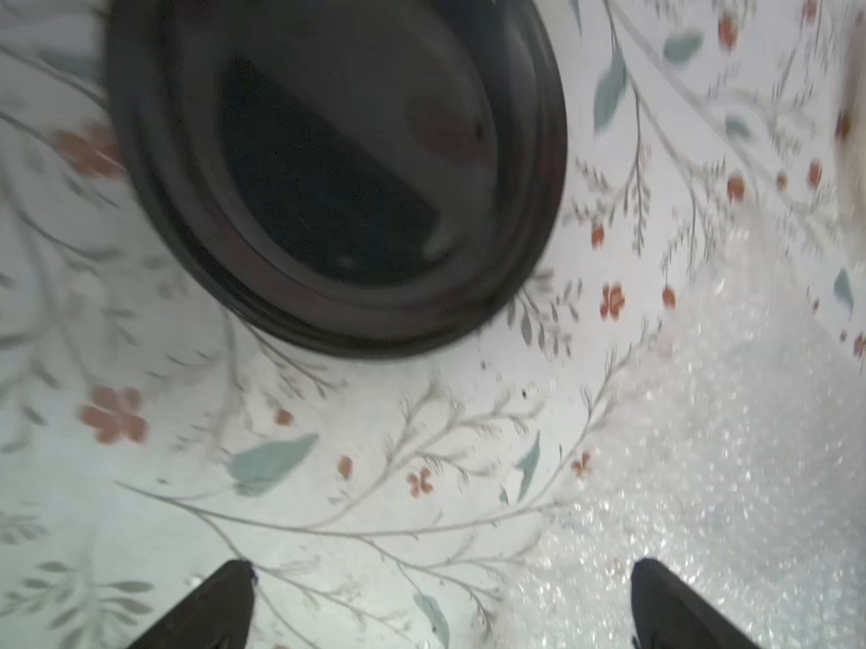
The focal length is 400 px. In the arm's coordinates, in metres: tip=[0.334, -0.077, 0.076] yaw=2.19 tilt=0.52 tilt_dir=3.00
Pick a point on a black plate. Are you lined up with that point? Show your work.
Black plate: at (342, 140)
Going straight down, the gripper lands at: (397, 472)
Gap right in the image ≈ -0.018 m
Gap up in the image ≈ 0.115 m
Image right, in the arm's axes = (cos(yaw), sin(yaw)) = (cos(2.19), sin(2.19)) = (-0.580, 0.814)
Image up, in the arm's axes = (-sin(yaw), cos(yaw)) = (-0.814, -0.580)
Move = gap right · image right + gap up · image up = -0.018 · (-0.580, 0.814) + 0.115 · (-0.814, -0.580) = (-0.083, -0.081) m
Target = tip + move = (0.334, -0.077) + (-0.083, -0.081) = (0.251, -0.158) m
Length of the move = √((-0.083)² + (-0.081)²) = 0.116 m
Lined up (within 0.02 m)? 0.116 ≥ 0.02, so no
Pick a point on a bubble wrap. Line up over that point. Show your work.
Bubble wrap: at (727, 480)
Going straight down, the gripper lands at: (397, 472)
Gap right in the image ≈ 0.189 m
Gap up in the image ≈ -0.031 m
Image right, in the arm's axes = (cos(yaw), sin(yaw)) = (cos(2.19), sin(2.19)) = (-0.580, 0.814)
Image up, in the arm's axes = (-sin(yaw), cos(yaw)) = (-0.814, -0.580)
Move = gap right · image right + gap up · image up = 0.189 · (-0.580, 0.814) + (-0.031) · (-0.814, -0.580) = (-0.084, 0.172) m
Target = tip + move = (0.334, -0.077) + (-0.084, 0.172) = (0.250, 0.095) m
Length of the move = √((-0.084)² + 0.172²) = 0.191 m
Lined up to begin with (within 0.02 m)? 0.191 ≥ 0.02, so no
